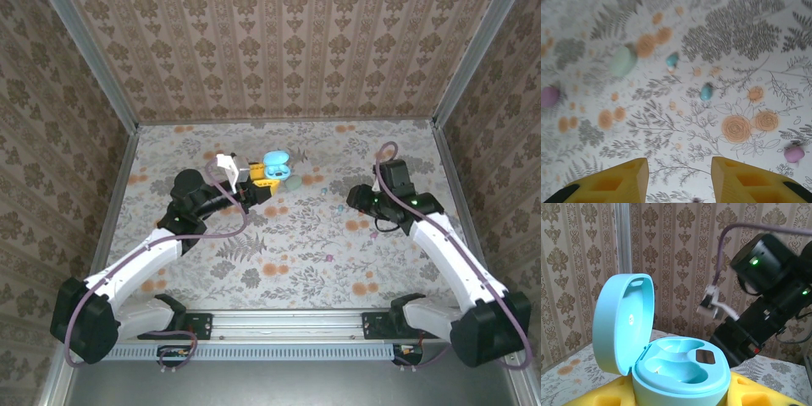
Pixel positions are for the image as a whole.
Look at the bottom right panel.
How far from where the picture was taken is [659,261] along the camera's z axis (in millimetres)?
784

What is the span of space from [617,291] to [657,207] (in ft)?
2.40

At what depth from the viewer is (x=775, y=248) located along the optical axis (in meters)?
0.27

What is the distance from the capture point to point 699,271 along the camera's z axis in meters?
0.73

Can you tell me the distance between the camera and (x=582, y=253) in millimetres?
651

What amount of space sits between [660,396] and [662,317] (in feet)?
2.62

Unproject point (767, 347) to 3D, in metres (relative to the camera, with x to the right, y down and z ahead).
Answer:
(0.336, 0.157, 0.715)

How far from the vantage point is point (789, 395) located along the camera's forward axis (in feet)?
1.66

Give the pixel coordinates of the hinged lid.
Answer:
(622, 323)

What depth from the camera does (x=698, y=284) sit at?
0.75m

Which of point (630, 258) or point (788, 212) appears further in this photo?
point (630, 258)

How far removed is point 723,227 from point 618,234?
40.3 cm

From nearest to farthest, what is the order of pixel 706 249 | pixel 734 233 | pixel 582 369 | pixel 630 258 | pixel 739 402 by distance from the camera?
pixel 739 402 → pixel 582 369 → pixel 734 233 → pixel 706 249 → pixel 630 258

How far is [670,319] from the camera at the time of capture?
33.46 inches

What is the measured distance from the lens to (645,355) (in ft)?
0.29

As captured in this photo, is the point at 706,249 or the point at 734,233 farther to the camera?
the point at 706,249

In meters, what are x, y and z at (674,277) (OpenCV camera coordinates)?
(-0.007, -0.106, 0.779)

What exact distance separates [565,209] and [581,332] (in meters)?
0.40
